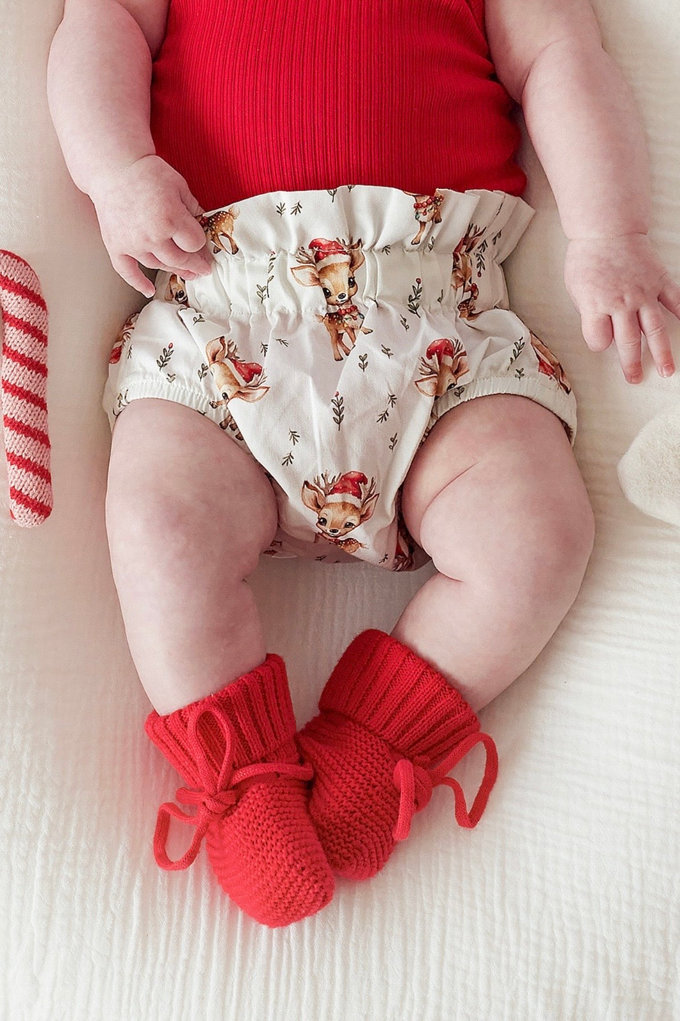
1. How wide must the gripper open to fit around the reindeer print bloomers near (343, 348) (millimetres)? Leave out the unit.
189
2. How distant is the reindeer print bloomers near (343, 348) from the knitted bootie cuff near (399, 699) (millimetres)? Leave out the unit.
158
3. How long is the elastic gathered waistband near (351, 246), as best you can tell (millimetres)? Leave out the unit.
168
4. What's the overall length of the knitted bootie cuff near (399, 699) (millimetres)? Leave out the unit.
64
